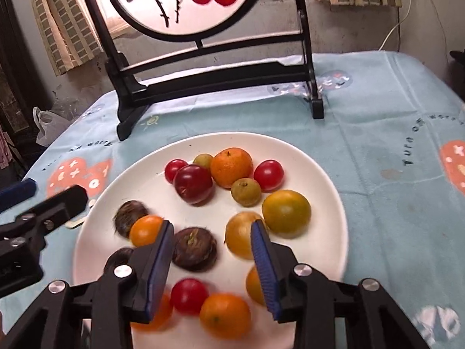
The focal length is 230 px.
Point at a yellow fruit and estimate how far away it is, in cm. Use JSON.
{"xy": [243, 233], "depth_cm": 16.4}
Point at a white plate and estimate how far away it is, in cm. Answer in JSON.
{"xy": [324, 185], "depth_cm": 18.9}
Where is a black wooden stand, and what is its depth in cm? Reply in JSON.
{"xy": [217, 71], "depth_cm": 37.8}
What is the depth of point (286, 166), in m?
0.230
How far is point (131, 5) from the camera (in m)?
0.328
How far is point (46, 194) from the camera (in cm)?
33.7
